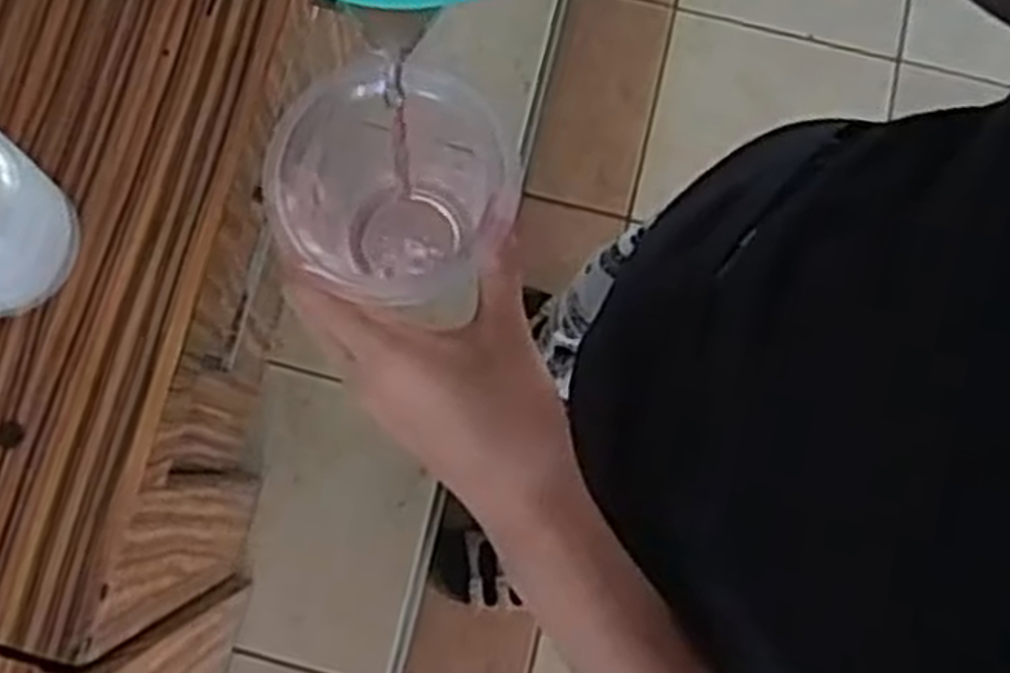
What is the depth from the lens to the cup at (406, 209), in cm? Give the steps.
Opposite edges: (390, 56), (390, 316)
Physical size parallel to the image plane ≈ 10.1 cm
Size in pixels = 316 - 56 = 260 px
Focal length ≈ 1100 px
Distance from the camera = focal length × physical size / size in pixels = 1100 × 10.1 / 260 = 42.7 cm
